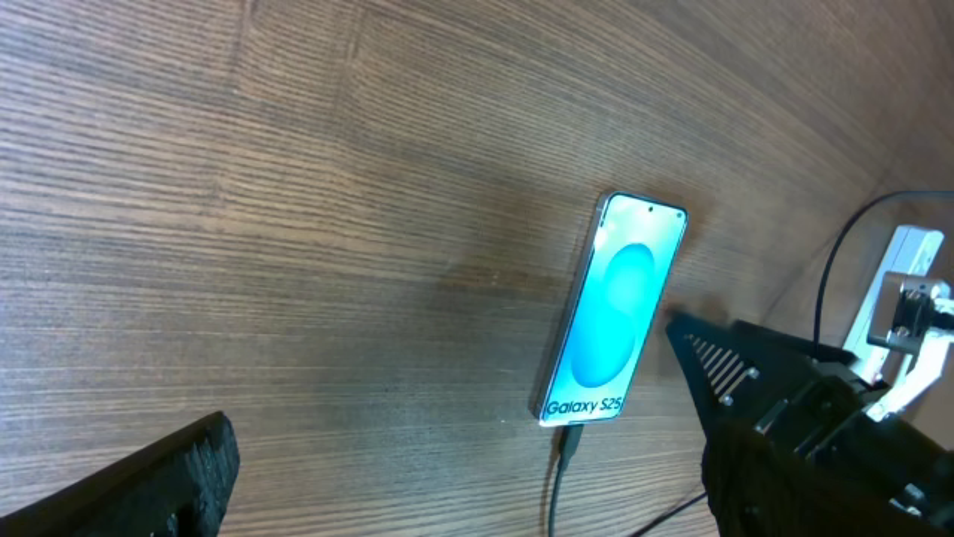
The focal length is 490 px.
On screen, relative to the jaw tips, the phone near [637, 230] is higher.
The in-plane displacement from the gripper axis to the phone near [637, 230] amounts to 91 mm to the right and 28 mm down.
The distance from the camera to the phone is 274 mm.
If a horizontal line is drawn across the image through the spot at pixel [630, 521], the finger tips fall above it.
